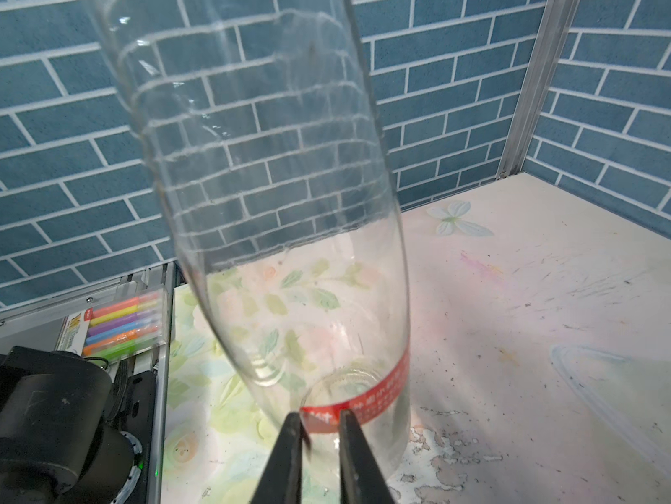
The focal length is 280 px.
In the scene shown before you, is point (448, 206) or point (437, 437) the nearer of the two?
point (437, 437)

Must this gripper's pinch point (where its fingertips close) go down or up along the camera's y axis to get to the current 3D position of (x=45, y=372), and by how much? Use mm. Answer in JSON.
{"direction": "down", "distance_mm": 25}

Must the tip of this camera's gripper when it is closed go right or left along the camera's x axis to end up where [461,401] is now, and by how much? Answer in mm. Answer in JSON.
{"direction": "right", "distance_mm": 135}

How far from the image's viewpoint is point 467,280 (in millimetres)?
422

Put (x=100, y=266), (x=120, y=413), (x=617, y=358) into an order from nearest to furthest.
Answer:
1. (x=120, y=413)
2. (x=617, y=358)
3. (x=100, y=266)

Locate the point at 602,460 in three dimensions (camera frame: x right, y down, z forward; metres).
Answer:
(0.231, 0.169, 0.258)

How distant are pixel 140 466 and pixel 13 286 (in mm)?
383

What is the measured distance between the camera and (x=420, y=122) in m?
0.548

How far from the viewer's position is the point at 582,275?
0.418m

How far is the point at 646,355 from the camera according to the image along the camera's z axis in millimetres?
327

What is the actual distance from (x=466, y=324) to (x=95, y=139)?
530 millimetres

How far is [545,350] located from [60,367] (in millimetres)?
462

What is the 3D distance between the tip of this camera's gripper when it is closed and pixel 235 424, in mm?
246

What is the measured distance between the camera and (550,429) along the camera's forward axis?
27.8 cm

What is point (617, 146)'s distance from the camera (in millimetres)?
515

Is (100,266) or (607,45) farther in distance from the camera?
(607,45)

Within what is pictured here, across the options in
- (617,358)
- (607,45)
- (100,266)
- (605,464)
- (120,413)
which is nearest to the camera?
(605,464)

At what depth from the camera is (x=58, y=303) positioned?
0.429 m

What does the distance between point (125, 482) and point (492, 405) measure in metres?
0.358

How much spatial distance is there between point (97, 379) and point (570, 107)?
78.8 cm

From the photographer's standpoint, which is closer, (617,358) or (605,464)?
(605,464)

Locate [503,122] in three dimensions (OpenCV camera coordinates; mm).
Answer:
(347, -249, 628)

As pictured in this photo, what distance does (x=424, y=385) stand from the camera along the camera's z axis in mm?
312

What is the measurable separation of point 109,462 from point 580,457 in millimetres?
410

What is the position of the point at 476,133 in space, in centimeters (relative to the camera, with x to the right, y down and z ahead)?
(28.6, -22.5, 61.4)

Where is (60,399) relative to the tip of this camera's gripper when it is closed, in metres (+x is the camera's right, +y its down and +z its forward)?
(-0.183, 0.041, 0.083)

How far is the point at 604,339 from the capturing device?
344 millimetres
